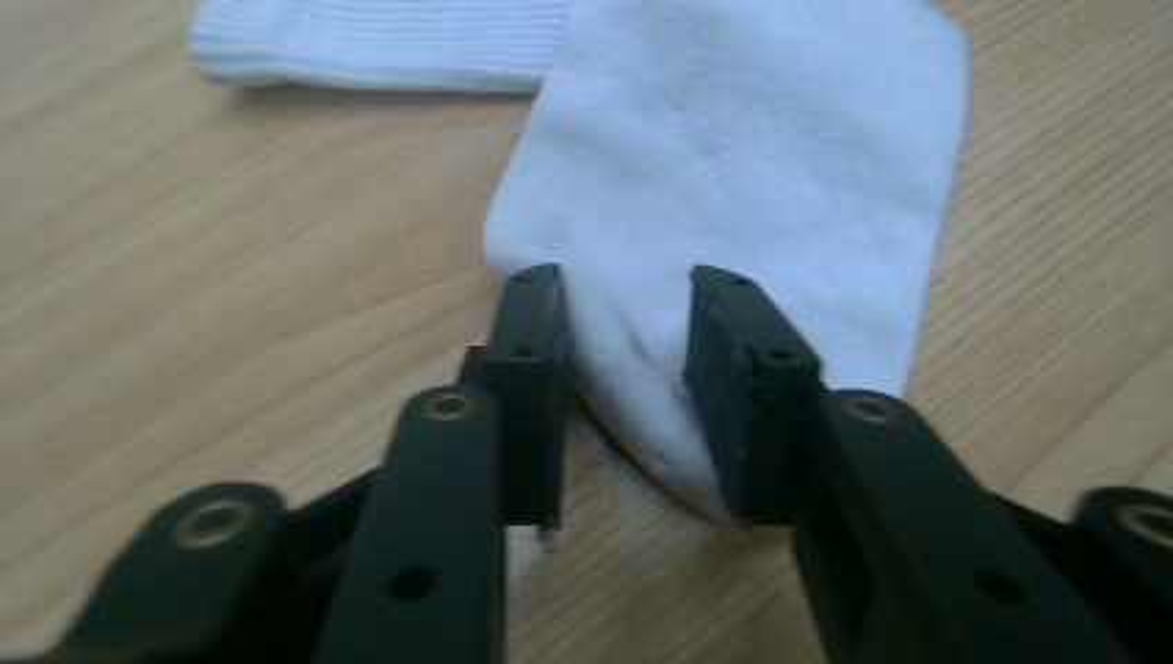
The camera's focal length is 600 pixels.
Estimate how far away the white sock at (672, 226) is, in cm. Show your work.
Real size ≈ 8.0 cm
Edge pixels: (501, 189), (928, 282)
Size in the image = √((928 − 501)² + (282 − 189)²) = 437 px
Depth = focal length × real size ÷ size in the image = 600 × 8.0 ÷ 437 = 11.0 cm
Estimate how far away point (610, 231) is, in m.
0.108
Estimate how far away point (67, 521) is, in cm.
11.4
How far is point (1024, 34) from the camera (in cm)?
13.3
